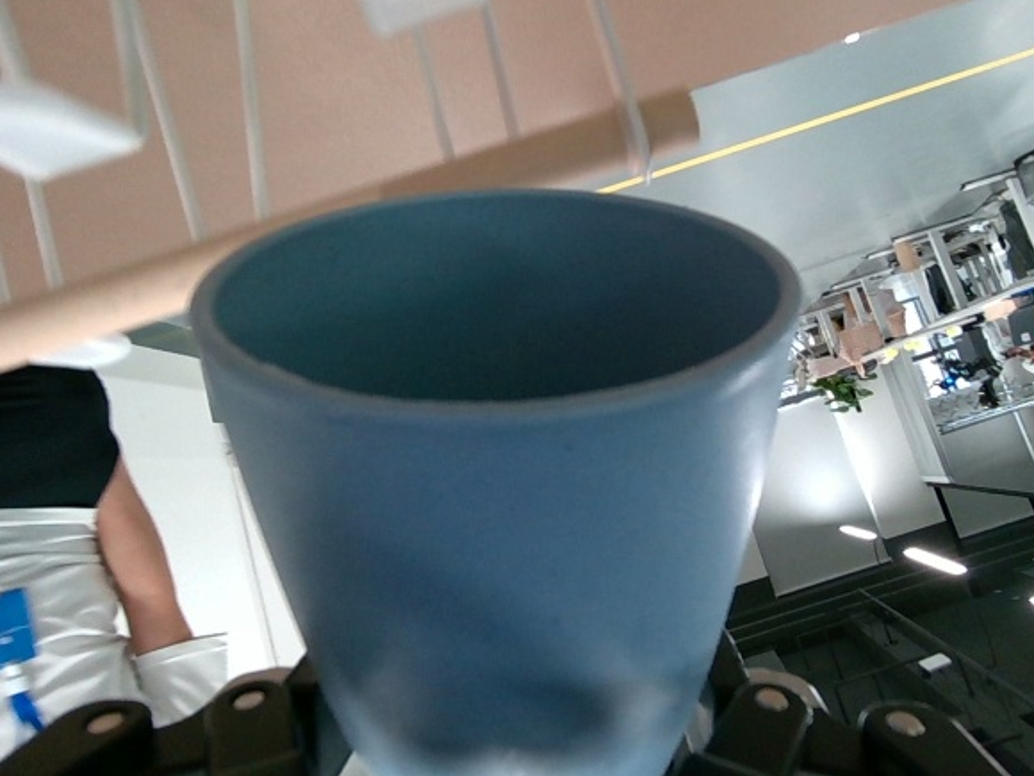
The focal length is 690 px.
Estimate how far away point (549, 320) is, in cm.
12.8
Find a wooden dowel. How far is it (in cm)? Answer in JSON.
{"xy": [150, 293], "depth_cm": 15.6}
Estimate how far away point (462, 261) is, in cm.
12.1
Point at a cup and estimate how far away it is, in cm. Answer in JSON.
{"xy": [500, 477], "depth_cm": 7.0}
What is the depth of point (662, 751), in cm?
10.6
